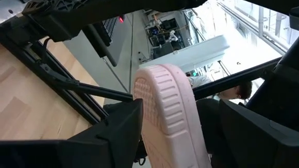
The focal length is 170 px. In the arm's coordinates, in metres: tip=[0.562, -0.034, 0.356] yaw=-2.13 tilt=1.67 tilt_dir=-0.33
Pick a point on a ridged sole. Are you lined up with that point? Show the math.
Ridged sole: pixel (170, 101)
Going straight down, the gripper lands at: (158, 115)
Offset right in the image ~ -0.007 m, after correcting for the viewing angle (in raw pixels, the point is right of the landing spot)
Offset up in the image ~ -0.008 m, after correcting for the viewing angle (in raw pixels, the point is above the landing spot)
Image right, in the arm's axes = (cos(yaw), sin(yaw)) = (cos(-2.13), sin(-2.13)) = (-0.531, -0.848)
Image up, in the arm's axes = (-sin(yaw), cos(yaw)) = (0.848, -0.531)
Move = offset right * image right + offset up * image up = -0.007 * (-0.531, -0.848) + (-0.008) * (0.848, -0.531) = (-0.003, 0.010) m
New position = tip + move = (0.562, -0.034) + (-0.003, 0.010) = (0.559, -0.024) m
Distance to move = sqrt((-0.003)**2 + 0.010**2) = 0.010 m
Lined up (within 0.02 m)? 0.010 < 0.02, so yes
